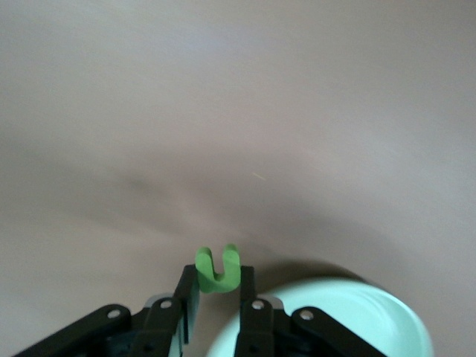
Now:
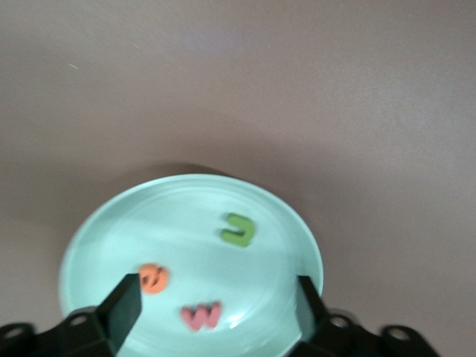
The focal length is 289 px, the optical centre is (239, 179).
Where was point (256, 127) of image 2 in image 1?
[392, 240]
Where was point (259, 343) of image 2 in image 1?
out of view
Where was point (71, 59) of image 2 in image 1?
[261, 170]
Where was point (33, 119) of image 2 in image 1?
[212, 214]
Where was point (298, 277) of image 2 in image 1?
on the gripper
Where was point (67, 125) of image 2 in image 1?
[240, 222]
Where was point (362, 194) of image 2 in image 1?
[463, 302]
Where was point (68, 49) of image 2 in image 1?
[261, 163]
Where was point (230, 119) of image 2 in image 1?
[374, 232]
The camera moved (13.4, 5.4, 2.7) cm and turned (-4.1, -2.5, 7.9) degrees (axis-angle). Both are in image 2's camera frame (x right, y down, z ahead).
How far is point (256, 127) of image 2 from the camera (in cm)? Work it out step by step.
Same point in image 1: (392, 240)
Lens distortion: small
With the camera's turn undone = (392, 240) rotated by (4.1, 2.5, -7.9) degrees = (413, 197)
Shift in x = 413 - 256 = 157 px
Pixels from centre = 413 - 239 = 174 px
Depth = (focal length · move right - pixels from centre · move ahead) / shift = (289 · 13.4 - 174 · 2.7) / 157 = (3872.6 - 469.8) / 157 = 3402.8 / 157 = 21.7 cm
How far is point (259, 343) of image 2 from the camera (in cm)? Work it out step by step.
Same point in image 1: out of view, so can't triangulate
Depth by eye ≈ 26.0 cm
